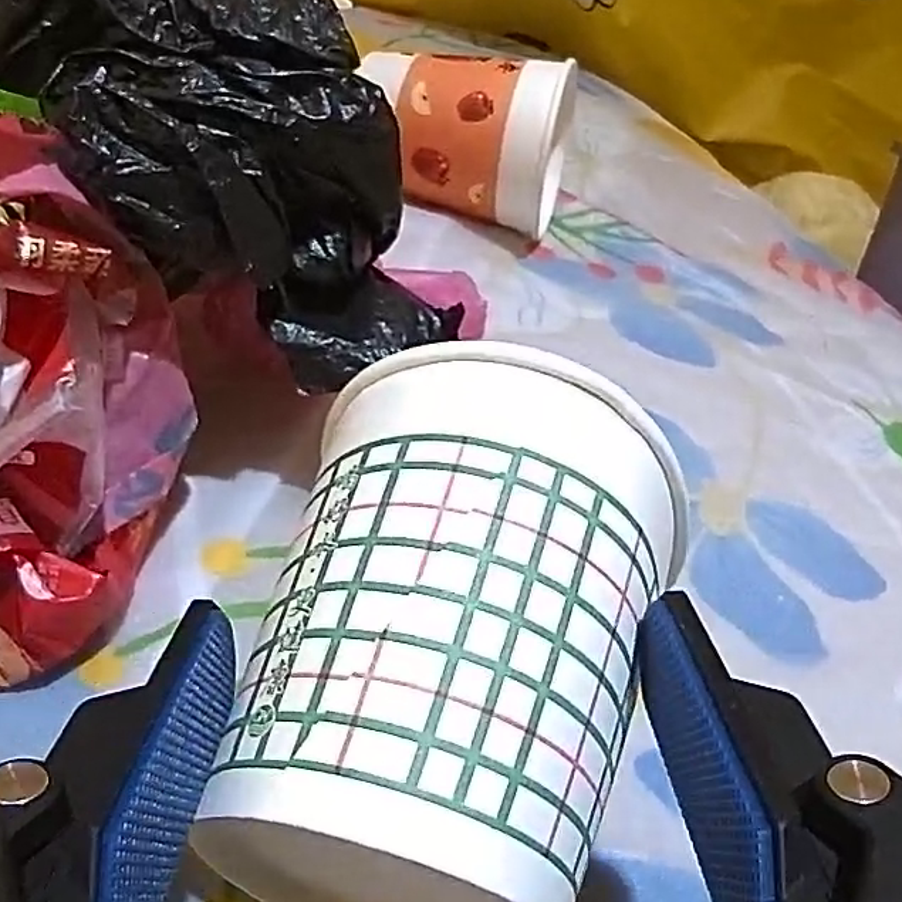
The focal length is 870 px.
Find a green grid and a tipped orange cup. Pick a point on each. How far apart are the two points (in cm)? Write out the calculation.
Green grid: at (490, 493), depth: about 11.3 cm
Tipped orange cup: at (479, 138), depth: about 29.6 cm
Offset across the image: about 10.6 cm
Depth offset = 29.6 - 11.3 = 18.3 cm
Distance = sqrt(offset across the image^2 + depth offset^2) = sqrt(10.6^2 + 18.3^2) = 21.1 cm
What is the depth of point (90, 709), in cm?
8.8
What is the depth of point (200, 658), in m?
0.100
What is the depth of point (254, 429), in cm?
19.9
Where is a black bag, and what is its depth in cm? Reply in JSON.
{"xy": [195, 97], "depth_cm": 14.5}
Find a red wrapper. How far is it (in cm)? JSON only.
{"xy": [10, 408], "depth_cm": 12.7}
